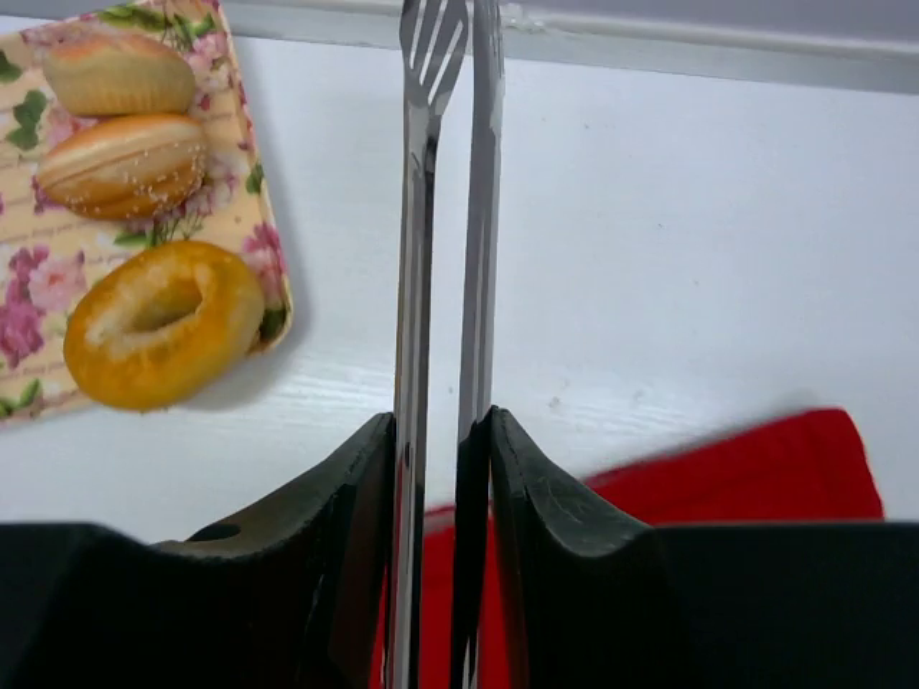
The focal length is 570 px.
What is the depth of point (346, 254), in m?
0.314
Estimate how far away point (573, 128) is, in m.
0.319
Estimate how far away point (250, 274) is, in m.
0.278
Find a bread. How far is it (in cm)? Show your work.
Location: (125, 168)
Edge pixels: (121, 118), (121, 218)
Size in pixels = 218 - 118 = 100 px
Actual size: about 4.8 cm
Distance from the camera = focal length * actual size / size in pixels = 570 * 4.8 / 100 = 27.4 cm
